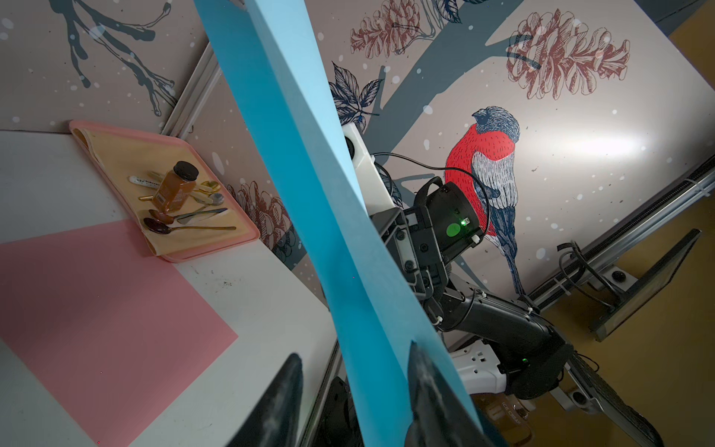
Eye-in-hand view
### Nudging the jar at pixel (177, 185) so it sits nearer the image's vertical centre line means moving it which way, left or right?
right

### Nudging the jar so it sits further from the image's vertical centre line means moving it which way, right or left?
left

